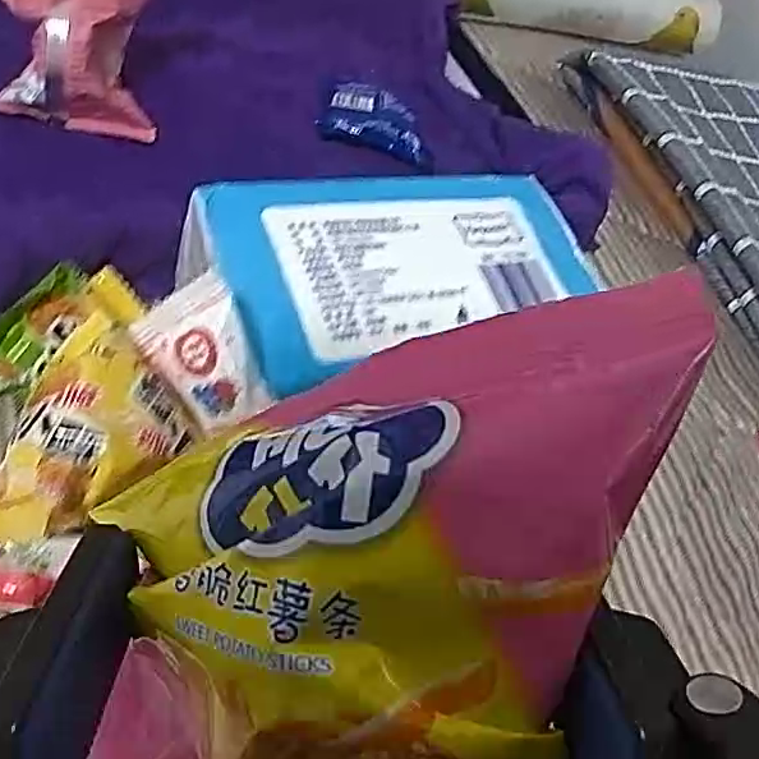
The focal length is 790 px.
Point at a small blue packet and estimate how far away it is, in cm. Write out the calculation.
Position in the image: (371, 118)
Edges: (325, 104), (421, 135)
Apparent span = √((421 − 325)² + (135 − 104)²) = 101 px
Physical span ≈ 5.2 cm
Distance from the camera = focal length × physical span / apparent span = 790 × 5.2 / 101 = 40.7 cm
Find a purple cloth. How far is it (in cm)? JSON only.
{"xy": [211, 118], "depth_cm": 38.1}
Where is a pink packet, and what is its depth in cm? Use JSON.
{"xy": [78, 46], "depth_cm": 31.4}
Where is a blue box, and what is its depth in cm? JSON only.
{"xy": [377, 258], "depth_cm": 27.6}
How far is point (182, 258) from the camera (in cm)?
29.1
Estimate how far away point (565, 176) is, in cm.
38.5
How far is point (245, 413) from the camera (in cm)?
21.8
